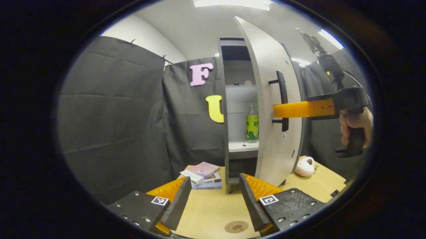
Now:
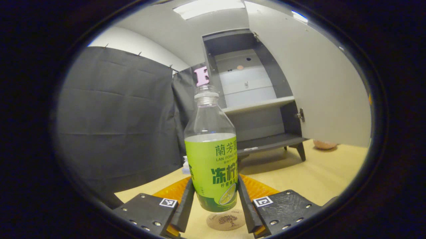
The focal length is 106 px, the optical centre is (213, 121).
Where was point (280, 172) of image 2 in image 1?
hidden
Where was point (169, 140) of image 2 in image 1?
[157, 145]
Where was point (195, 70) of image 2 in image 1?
[192, 66]
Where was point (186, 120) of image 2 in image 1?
[175, 123]
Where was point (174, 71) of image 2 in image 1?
[167, 62]
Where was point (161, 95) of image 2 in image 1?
[150, 93]
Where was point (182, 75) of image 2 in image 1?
[175, 68]
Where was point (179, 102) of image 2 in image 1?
[169, 102]
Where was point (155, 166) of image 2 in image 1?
[144, 172]
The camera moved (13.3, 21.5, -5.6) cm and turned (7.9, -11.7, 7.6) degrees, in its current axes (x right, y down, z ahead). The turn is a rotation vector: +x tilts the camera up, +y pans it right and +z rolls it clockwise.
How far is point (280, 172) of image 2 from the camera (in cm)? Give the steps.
Match in image 1: hidden, so can't triangulate
Depth by eye ≈ 31.4 cm
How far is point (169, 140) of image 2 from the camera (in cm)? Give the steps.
Match in image 1: (157, 145)
Lens distortion: too large to triangulate
Depth by eye ≈ 95.4 cm
